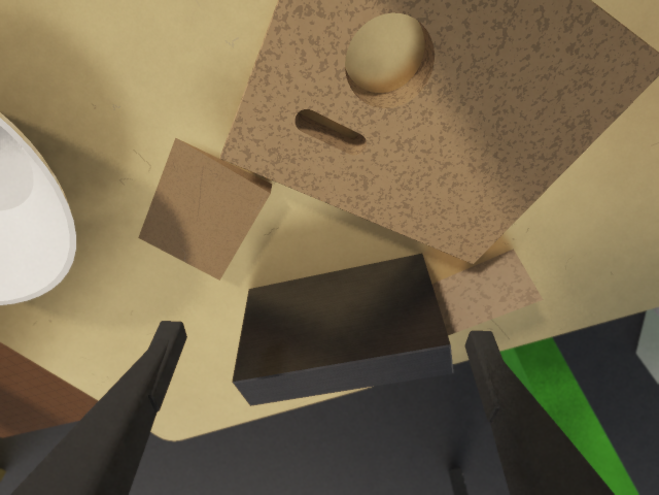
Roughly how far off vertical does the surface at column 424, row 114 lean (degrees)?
90 deg
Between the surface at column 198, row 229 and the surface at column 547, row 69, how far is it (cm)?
18.2 cm
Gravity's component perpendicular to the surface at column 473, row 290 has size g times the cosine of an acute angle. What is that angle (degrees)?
90 deg
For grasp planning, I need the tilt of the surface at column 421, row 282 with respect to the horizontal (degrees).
90 deg
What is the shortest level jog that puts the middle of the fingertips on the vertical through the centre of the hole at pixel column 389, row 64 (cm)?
8.4 cm
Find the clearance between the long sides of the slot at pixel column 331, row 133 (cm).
1.0 cm
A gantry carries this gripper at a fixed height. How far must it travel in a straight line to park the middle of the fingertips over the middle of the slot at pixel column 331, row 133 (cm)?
5.2 cm
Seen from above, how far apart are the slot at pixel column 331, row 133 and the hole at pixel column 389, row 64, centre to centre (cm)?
3.6 cm
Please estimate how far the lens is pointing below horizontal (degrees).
50 deg
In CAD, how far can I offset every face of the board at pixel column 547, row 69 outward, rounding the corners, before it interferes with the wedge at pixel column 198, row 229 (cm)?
1.1 cm
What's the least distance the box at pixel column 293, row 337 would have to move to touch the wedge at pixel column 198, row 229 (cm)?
2.1 cm
